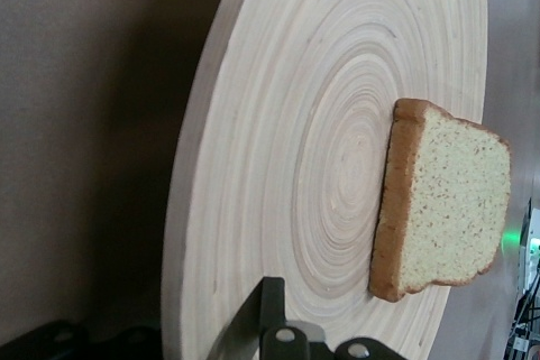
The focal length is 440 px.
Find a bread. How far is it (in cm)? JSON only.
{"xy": [445, 195], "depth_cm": 25.8}
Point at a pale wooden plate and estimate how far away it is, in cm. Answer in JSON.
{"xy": [353, 10], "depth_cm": 18.3}
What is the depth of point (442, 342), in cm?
47.4
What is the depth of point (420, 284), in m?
0.25
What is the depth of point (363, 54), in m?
0.20
